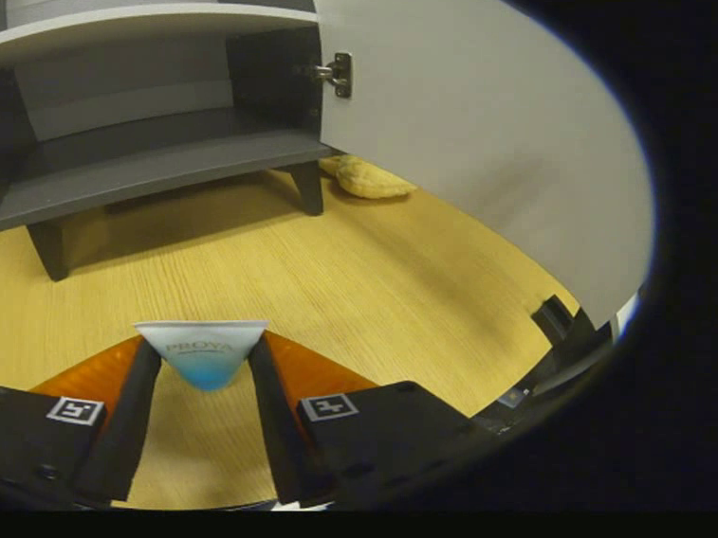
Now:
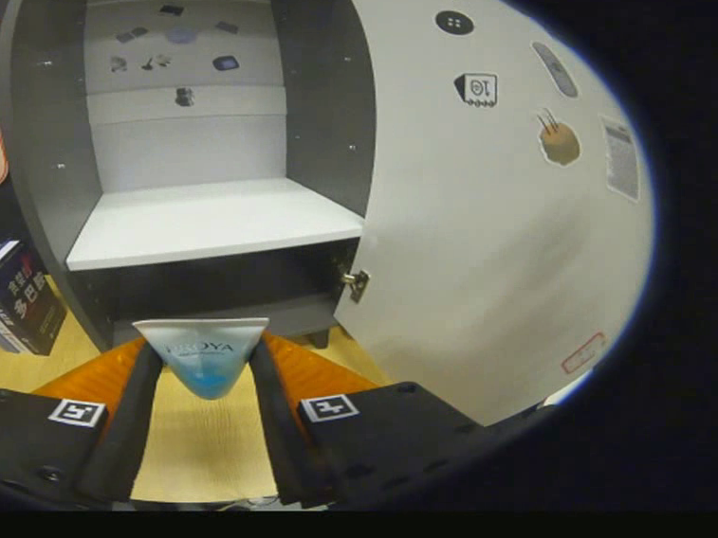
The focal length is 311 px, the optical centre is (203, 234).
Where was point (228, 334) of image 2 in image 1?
moved
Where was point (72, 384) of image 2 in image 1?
on the gripper
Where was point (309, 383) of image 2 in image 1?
on the gripper
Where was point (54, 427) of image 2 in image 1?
on the gripper
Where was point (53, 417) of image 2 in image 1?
on the gripper
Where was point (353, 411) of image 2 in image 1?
on the gripper
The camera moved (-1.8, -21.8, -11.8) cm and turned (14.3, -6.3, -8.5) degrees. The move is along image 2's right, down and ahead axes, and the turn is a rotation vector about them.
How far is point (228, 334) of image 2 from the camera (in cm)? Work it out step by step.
Same point in image 1: it moved, so can't triangulate
Depth by eye ≈ 13.2 cm
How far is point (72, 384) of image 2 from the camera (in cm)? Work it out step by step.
Same point in image 1: it moves with the camera, so can't triangulate
Depth by eye ≈ 9.6 cm
